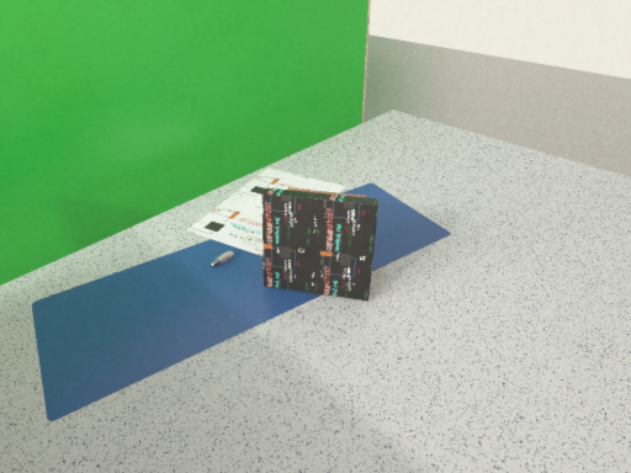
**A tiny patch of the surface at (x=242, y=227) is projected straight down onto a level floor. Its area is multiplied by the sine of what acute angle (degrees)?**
90

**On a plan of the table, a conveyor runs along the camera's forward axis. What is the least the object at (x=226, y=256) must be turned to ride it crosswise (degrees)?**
49

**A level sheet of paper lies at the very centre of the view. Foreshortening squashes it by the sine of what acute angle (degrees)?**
36

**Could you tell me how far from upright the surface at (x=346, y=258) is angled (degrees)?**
13

